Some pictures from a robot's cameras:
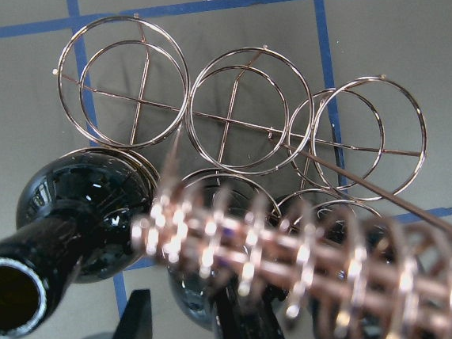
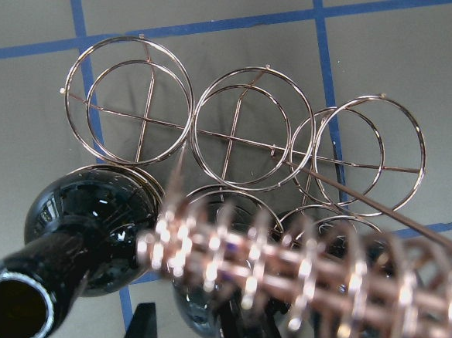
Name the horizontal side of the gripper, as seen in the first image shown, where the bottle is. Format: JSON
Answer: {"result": "left"}
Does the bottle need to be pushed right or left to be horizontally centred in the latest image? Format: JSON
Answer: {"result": "right"}
